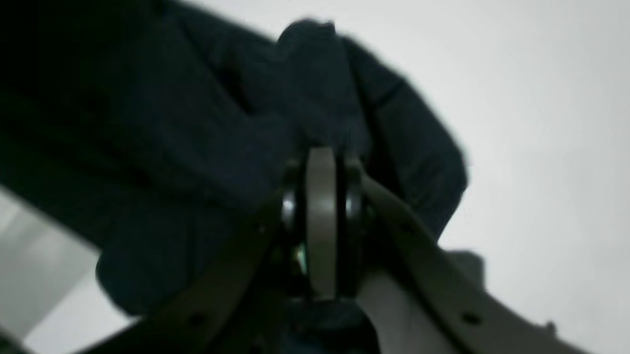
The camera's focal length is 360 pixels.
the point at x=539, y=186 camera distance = 26.8 cm
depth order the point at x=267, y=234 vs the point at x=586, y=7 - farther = the point at x=586, y=7
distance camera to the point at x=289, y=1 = 29.3 cm
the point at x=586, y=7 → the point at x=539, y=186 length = 14.2 cm
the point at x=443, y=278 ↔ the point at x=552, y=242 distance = 25.7 cm
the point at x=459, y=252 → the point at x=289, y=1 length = 24.2 cm
